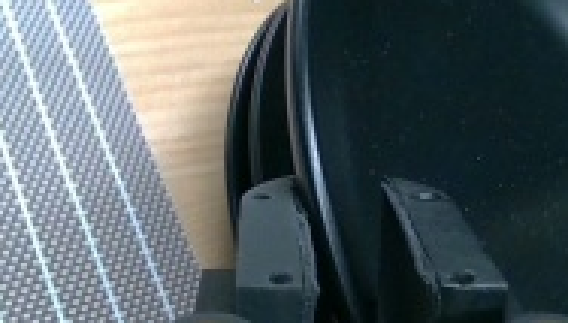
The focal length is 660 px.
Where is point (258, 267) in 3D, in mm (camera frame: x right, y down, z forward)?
(-3, 13, 81)

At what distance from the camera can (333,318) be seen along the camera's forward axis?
9.4cm

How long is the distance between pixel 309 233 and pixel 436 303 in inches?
0.92

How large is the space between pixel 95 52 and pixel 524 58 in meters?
0.139

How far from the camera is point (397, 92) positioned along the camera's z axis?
7.23 inches

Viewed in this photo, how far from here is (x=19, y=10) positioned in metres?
0.183

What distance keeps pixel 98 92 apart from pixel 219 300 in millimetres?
114

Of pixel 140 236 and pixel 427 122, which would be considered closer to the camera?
pixel 140 236

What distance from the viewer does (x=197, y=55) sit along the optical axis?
209mm

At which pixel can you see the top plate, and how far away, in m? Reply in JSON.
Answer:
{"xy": [524, 140], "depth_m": 0.212}

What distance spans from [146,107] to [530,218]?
11.9cm

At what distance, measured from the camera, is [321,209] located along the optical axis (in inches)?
3.87

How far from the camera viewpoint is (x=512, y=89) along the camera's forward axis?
0.711ft

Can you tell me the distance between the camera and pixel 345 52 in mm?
171

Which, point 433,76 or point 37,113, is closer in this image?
point 37,113

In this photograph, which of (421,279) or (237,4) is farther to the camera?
(237,4)

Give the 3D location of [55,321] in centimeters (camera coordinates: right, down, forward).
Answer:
(-5.1, 3.6, 14.4)

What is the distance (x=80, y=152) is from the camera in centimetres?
16.9
